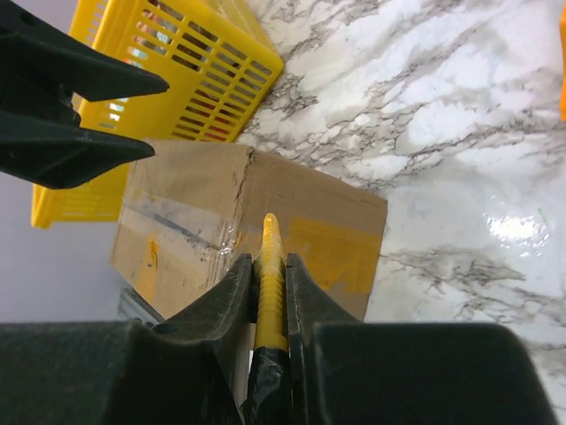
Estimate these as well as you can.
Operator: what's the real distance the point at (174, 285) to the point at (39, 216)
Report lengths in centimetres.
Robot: 38
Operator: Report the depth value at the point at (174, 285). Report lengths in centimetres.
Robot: 28
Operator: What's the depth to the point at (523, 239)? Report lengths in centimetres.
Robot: 26
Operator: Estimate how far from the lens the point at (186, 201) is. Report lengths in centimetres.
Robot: 30
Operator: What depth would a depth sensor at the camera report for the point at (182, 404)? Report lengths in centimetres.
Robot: 5
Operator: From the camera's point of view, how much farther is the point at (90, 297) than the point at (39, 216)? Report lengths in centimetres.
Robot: 32
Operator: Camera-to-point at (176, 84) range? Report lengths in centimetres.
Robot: 46
